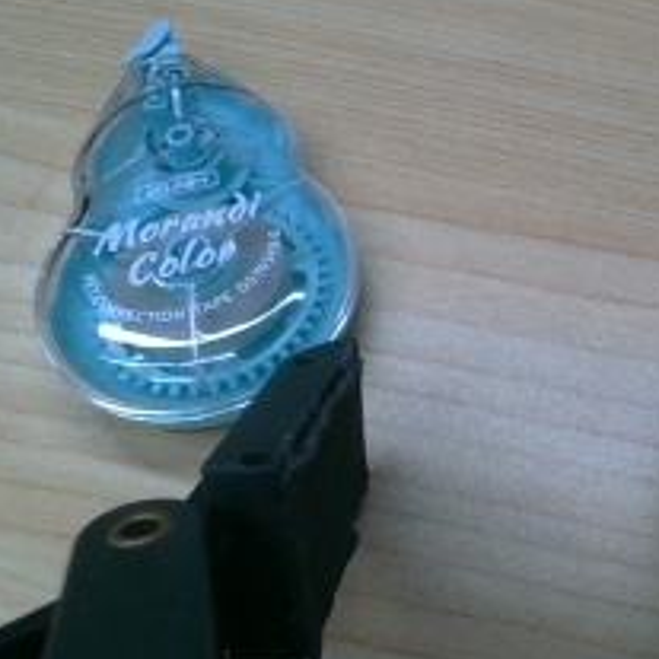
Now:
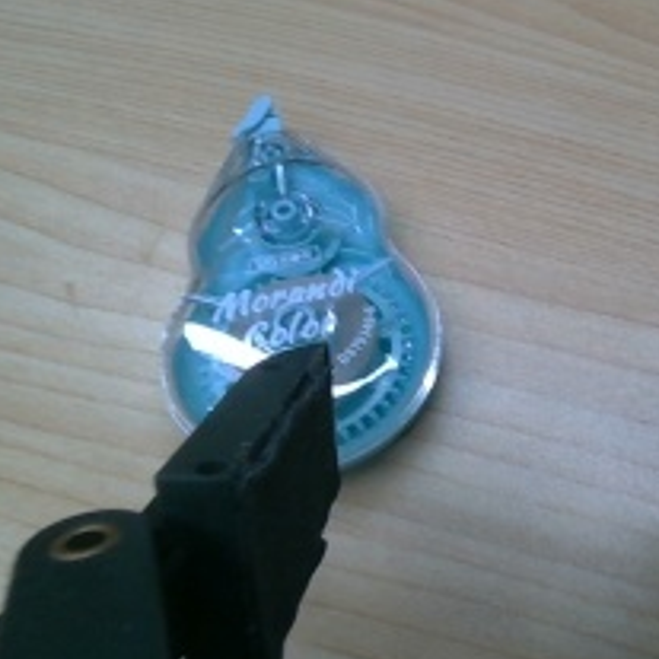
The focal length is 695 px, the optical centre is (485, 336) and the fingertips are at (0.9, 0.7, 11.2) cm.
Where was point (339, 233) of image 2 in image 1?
[245, 162]
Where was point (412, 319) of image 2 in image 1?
[328, 251]
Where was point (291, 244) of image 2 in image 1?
[187, 171]
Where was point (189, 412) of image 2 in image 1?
[69, 362]
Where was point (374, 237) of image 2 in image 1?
[285, 163]
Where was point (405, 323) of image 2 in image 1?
[322, 255]
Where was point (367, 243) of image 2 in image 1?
[278, 171]
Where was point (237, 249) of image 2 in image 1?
[125, 179]
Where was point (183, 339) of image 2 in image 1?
[62, 279]
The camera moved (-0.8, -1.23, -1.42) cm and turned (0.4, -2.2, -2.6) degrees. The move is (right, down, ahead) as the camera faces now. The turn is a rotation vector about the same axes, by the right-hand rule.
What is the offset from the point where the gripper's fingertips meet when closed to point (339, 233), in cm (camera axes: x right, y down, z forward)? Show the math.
In image 1: (245, 162)
Lens distortion: small
Corrected for the turn = (245, 162) rotated by (-0.4, 2.2, 2.6) degrees = (283, 159)
Disparity in y = 159 − 233 = -74 px
Pixels from centre = 159 − 336 = -177 px
Depth = (focal length × move down − pixels from centre × move ahead) ÷ disparity = (695 × (-1.23) − (-177) × (-1.42)) ÷ (-74) = (-854.85 − 251.34) ÷ (-74) = -1106.19 ÷ (-74) = 14.9 cm
Right of the camera = (x − centre x) × depth ÷ focal length = (339 − 485) × 14.9 ÷ 695 = -3.1 cm
Down from the camera = (y − centre y) × depth ÷ focal length = (233 − 336) × 14.9 ÷ 695 = -2.2 cm
From the fingertips = (right, down, depth) − fingertips = (-3.1, -2.2, 14.9) − (0.9, 0.7, 11.2) = (-4.0, -2.9, 3.7) cm
Between the fingers? no
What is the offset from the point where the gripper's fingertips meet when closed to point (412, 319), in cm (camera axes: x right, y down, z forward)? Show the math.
In image 1: (328, 251)
Lens distortion: small
Corrected for the turn = (328, 251) rotated by (-0.4, 2.2, 2.6) degrees = (360, 250)
Disparity in y = 250 − 319 = -69 px
Pixels from centre = 250 − 336 = -86 px
Depth = (focal length × move down − pixels from centre × move ahead) ÷ disparity = (695 × (-1.23) − (-86) × (-1.42)) ÷ (-69) = (-854.85 − 122.12) ÷ (-69) = -976.97 ÷ (-69) = 14.2 cm
Right of the camera = (x − centre x) × depth ÷ focal length = (412 − 485) × 14.2 ÷ 695 = -1.5 cm
Down from the camera = (y − centre y) × depth ÷ focal length = (319 − 336) × 14.2 ÷ 695 = -0.3 cm
From the fingertips = (right, down, depth) − fingertips = (-1.5, -0.3, 14.2) − (0.9, 0.7, 11.2) = (-2.4, -1.0, 3.0) cm
Between the fingers? no
